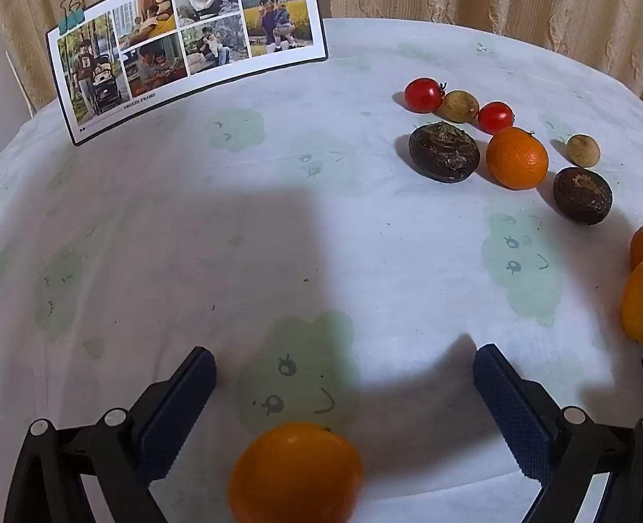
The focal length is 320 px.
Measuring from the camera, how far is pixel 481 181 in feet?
0.545

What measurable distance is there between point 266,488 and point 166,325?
0.283ft

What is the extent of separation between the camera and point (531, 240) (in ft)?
0.454

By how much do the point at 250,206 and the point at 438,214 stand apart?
0.321 ft

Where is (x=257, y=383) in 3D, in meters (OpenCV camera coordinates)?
(-0.024, 0.045, 0.110)

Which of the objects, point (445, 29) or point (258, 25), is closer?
point (258, 25)

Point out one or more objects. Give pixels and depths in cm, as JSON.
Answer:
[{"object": "photo collage card", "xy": [182, 36], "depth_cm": 23.5}, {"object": "orange", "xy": [295, 484], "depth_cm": 6.6}]

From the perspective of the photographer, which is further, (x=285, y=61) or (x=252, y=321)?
(x=285, y=61)

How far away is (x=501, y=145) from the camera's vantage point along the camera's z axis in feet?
0.487

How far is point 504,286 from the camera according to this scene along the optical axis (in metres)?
0.125

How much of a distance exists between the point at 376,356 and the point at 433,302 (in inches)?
1.32

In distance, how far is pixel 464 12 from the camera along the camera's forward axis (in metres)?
0.481

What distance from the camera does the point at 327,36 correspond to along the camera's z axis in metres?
0.327

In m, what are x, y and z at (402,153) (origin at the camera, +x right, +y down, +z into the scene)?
(0.049, -0.067, 0.184)

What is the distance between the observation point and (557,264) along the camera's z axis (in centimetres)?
12.9

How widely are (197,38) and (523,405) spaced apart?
1.188 feet

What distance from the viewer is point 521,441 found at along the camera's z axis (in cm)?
6.2

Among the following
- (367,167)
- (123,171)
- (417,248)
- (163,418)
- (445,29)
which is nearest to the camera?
(163,418)
